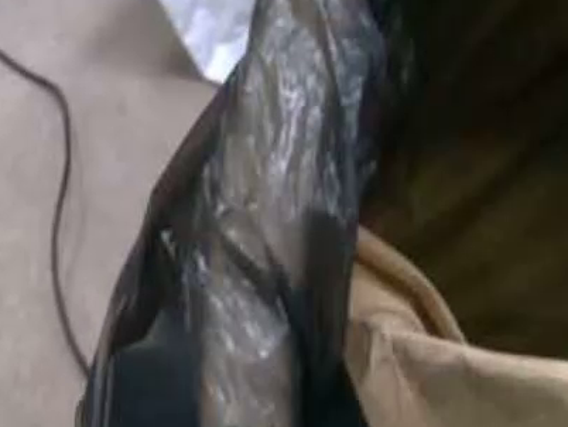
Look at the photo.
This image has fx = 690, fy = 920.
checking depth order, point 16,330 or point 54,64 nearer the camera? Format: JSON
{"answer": "point 16,330"}
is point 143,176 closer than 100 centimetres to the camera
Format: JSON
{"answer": true}
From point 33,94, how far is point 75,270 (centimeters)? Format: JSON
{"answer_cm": 26.6}
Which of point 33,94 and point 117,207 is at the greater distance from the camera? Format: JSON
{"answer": "point 33,94"}
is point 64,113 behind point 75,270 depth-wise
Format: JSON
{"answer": true}
